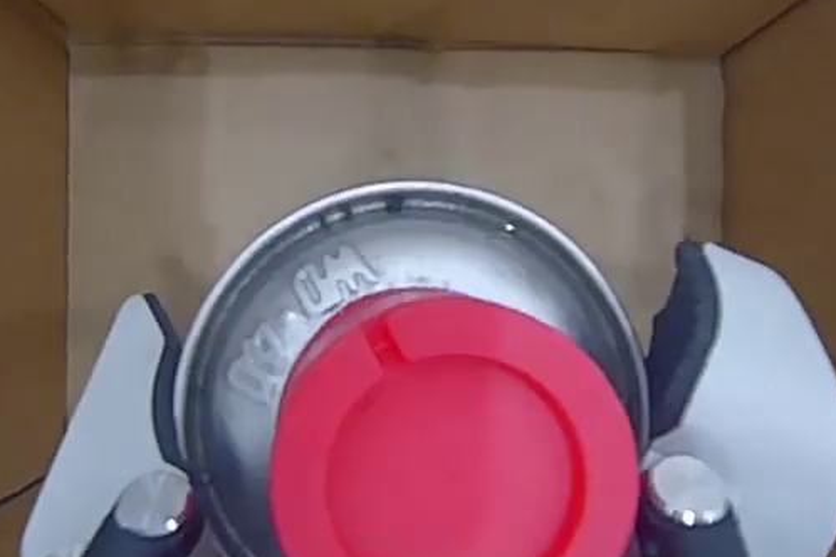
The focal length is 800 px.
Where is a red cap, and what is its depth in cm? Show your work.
Location: (455, 455)
Edge pixels: (276, 432), (629, 533)
Size in pixels = √((629 - 276)² + (533 - 432)²) = 367 px
Physical size ≈ 3.4 cm
Depth = focal length · physical size / size in pixels = 800 · 3.4 / 367 = 7.4 cm
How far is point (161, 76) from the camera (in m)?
0.262
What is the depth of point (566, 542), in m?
0.073
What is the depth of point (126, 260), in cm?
26.5
